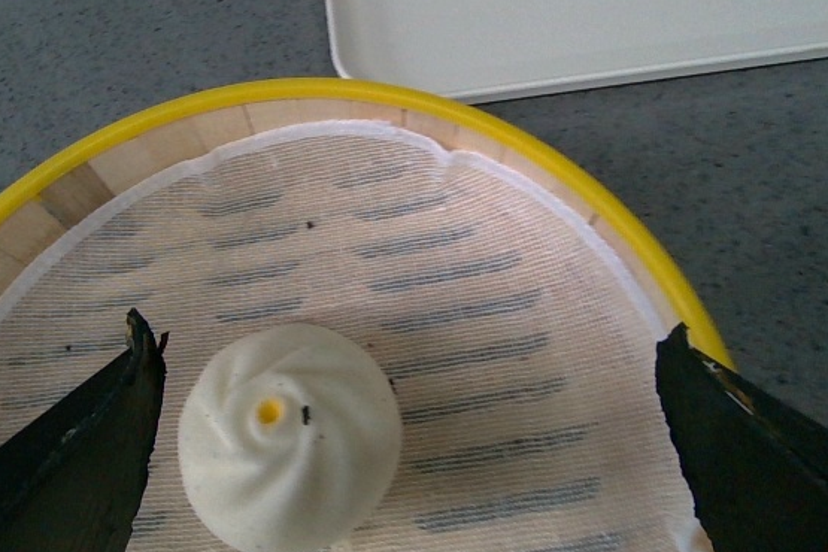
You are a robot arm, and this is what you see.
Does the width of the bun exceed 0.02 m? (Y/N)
Y.

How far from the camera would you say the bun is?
0.133 m.

